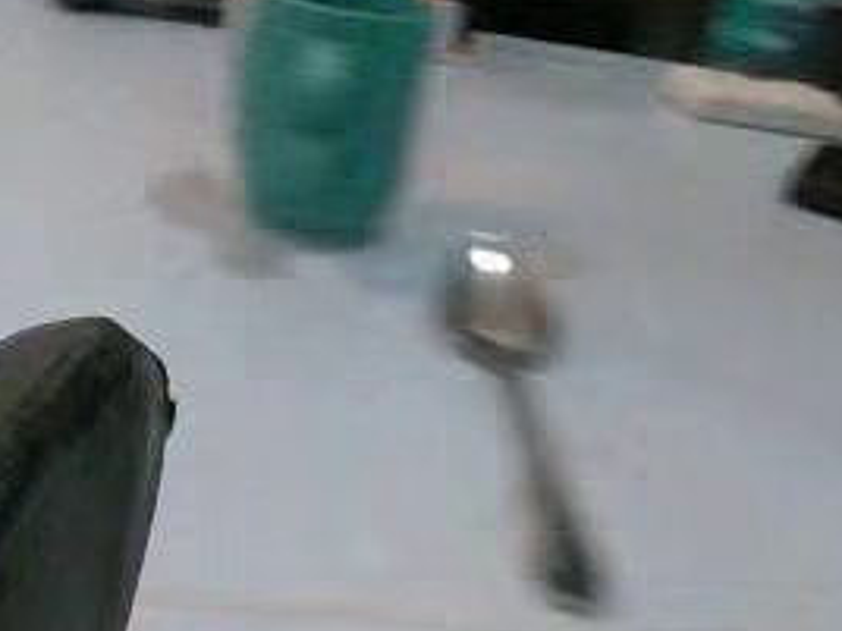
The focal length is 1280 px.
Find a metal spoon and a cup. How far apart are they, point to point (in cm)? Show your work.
Metal spoon: at (497, 315), depth ~ 43.3 cm
Cup: at (337, 45), depth ~ 45.2 cm
Difference across the image ~ 11.0 cm
Depth difference = 45.2 - 43.3 = 1.9 cm
Straight-line distance = sqrt(difference across the image**2 + depth difference**2) = sqrt(11.0**2 + 1.9**2) = 11.2 cm
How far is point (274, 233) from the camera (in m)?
0.507
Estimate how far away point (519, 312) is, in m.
0.435
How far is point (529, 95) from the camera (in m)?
0.791
